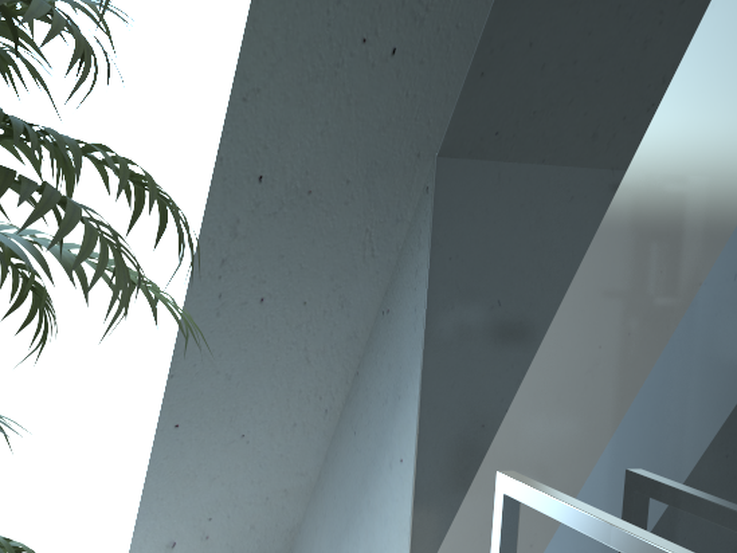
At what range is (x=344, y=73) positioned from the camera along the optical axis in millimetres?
2206

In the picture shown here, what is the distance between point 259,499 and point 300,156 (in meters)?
1.04

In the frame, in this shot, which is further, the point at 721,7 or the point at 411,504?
the point at 411,504

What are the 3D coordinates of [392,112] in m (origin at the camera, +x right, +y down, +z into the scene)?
(0.04, -0.31, 2.29)

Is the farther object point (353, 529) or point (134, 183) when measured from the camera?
point (353, 529)

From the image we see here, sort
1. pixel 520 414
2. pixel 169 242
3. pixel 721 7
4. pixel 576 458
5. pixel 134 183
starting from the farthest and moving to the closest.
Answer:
pixel 169 242, pixel 520 414, pixel 576 458, pixel 721 7, pixel 134 183

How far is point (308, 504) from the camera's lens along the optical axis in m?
3.02

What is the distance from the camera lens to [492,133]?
2.17 meters

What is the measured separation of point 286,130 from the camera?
226cm

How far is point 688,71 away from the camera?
1.65m

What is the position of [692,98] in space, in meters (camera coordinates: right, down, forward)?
(0.43, -0.23, 1.63)

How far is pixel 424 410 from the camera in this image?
93.7 inches

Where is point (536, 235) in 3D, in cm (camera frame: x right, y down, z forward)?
(28, -7, 200)

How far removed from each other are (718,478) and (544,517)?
446 millimetres

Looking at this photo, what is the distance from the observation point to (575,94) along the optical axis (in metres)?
1.91

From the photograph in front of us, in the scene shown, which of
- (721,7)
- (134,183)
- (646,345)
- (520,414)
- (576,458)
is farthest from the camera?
(520,414)

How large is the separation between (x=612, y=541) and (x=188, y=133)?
1.33m

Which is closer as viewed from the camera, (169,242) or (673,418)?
(673,418)

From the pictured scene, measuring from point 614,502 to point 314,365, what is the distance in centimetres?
107

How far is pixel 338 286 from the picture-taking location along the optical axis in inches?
101

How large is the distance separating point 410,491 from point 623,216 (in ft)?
2.93

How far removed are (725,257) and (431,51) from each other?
0.85 metres

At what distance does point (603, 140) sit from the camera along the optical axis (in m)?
1.83
